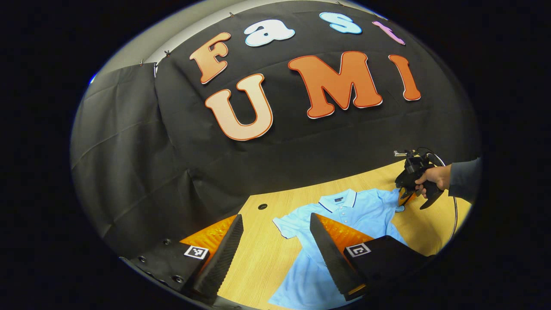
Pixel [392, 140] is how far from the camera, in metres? 0.48 m
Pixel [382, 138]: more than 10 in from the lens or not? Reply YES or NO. YES
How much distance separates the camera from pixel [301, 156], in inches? 25 in
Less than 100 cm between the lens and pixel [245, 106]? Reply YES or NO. YES
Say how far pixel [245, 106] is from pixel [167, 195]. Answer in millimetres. 644 mm
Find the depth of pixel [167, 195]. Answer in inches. 21 in
